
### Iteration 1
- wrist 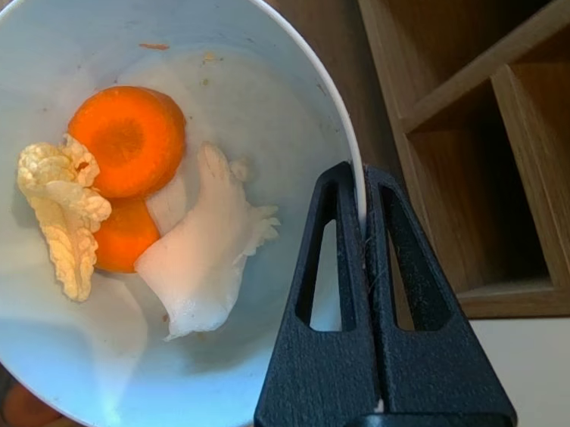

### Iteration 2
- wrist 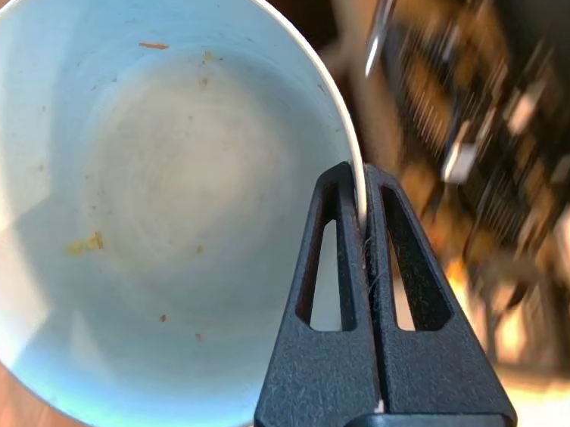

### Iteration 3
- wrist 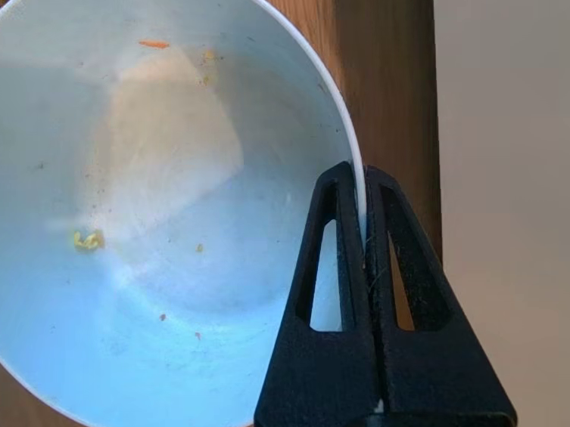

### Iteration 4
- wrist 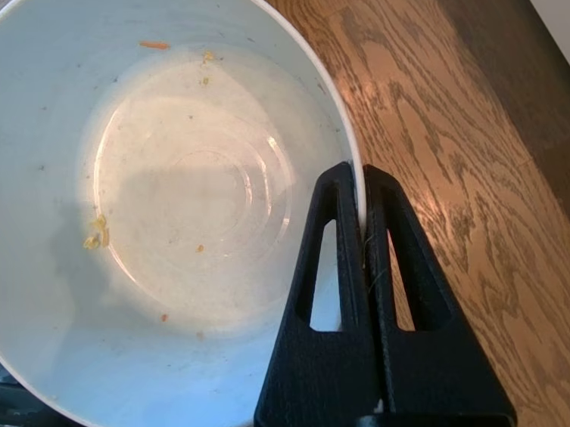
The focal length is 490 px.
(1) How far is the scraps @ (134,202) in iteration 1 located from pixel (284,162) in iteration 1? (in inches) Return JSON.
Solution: {"answer_in": 2}
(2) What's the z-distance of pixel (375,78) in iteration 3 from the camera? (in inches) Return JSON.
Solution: {"answer_in": 22}
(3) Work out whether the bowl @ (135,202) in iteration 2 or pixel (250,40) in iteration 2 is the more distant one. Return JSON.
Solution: {"answer": "bowl @ (135,202) in iteration 2"}
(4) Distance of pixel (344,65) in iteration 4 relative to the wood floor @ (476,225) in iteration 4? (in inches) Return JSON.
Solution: {"answer_in": 11}
